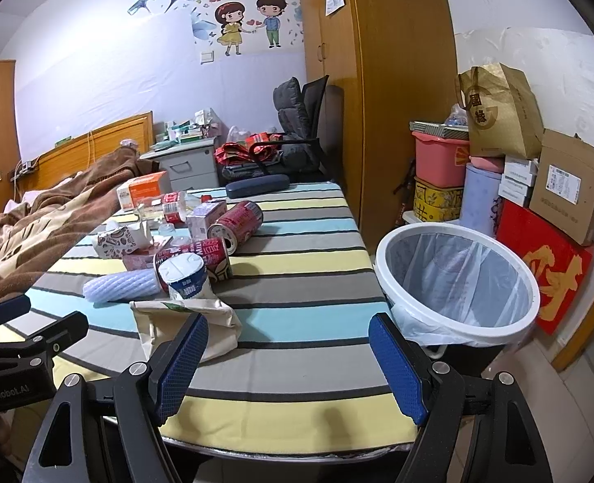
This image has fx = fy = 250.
What's the camera's distance to the surface at column 415, row 218? Round it.
The depth is 104 cm.

I want to know how far the surface at column 126, row 124 is from the camera. Round it.
Depth: 124 cm.

Which one is closer up, the surface at column 484, row 333 or the surface at column 426, row 140?
The surface at column 484, row 333.

Taking depth into account, what's the distance between the surface at column 484, row 333 and the surface at column 426, row 140? Round it.
Around 88 cm, point to point.

